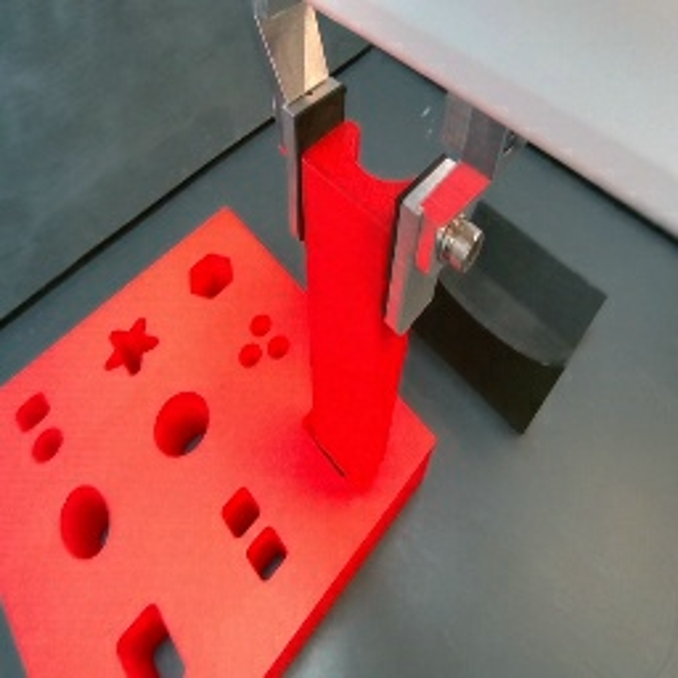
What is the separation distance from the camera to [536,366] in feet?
0.87

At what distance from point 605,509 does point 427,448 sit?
0.14 m

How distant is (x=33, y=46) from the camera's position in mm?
359

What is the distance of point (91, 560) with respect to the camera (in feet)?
0.76

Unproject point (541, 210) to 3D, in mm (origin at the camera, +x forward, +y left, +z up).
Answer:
(410, -210, 98)

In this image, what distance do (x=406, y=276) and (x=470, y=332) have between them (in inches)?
7.75

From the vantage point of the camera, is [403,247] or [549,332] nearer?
[403,247]

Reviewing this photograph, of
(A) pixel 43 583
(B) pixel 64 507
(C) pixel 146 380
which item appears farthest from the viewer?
(C) pixel 146 380

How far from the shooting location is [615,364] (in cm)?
33.3

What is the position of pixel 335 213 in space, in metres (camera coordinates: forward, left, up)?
(0.135, -0.001, 0.031)

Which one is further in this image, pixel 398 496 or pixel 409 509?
pixel 409 509

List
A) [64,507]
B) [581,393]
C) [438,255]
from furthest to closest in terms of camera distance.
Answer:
[581,393], [64,507], [438,255]

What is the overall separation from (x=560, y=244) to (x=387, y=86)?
251mm

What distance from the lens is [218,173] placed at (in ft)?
1.46

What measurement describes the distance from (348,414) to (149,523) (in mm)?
132

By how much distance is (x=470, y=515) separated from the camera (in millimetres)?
286

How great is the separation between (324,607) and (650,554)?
0.22 m

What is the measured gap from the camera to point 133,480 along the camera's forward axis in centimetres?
25.1

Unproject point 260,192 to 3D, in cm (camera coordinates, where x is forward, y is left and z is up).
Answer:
(43.0, 7.3, 11.7)

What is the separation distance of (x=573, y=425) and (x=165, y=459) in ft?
0.96

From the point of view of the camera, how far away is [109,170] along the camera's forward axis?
39.6 centimetres

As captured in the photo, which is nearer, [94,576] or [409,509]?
[94,576]

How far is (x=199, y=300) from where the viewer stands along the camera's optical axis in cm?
30.9
